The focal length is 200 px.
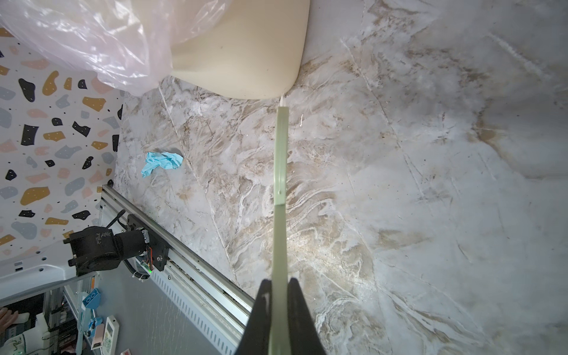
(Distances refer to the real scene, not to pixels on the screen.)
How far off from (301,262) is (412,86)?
10.79 inches

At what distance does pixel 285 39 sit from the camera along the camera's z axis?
0.254 meters

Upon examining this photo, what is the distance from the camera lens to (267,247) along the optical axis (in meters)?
0.349

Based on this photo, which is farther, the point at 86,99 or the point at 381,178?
the point at 86,99

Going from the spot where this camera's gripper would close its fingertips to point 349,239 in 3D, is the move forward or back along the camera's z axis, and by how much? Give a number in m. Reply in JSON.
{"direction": "forward", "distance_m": 0.185}

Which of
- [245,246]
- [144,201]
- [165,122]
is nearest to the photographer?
[245,246]

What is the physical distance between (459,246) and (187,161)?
489 mm

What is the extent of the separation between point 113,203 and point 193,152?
42.7 cm

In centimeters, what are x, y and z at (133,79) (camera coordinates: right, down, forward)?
(-11.3, -7.0, 15.4)

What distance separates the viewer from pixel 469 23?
217mm

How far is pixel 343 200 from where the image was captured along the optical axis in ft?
0.931

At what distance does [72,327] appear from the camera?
1.025 m

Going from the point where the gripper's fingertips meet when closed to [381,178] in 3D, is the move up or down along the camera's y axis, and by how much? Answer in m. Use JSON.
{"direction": "up", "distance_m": 0.048}

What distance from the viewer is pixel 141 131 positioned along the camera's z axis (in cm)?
56.5

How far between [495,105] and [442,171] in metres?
0.077

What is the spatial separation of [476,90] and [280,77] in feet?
0.740

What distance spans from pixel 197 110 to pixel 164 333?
0.525 meters

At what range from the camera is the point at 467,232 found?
0.713ft

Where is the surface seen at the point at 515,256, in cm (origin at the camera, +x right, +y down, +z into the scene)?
(23.6, 7.5, 19.9)

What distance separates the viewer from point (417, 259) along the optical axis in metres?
0.240

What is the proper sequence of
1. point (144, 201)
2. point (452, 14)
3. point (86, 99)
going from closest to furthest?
point (452, 14), point (144, 201), point (86, 99)

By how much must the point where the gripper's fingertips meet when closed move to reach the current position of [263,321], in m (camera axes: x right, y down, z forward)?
(-0.004, -0.004, -0.027)

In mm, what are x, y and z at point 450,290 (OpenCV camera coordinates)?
(193, 121, 225)

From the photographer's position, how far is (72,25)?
12.3 cm

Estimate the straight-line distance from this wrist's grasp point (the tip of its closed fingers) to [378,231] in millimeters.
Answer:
213

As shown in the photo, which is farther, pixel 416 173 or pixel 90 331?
pixel 90 331

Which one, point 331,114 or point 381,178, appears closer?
point 381,178
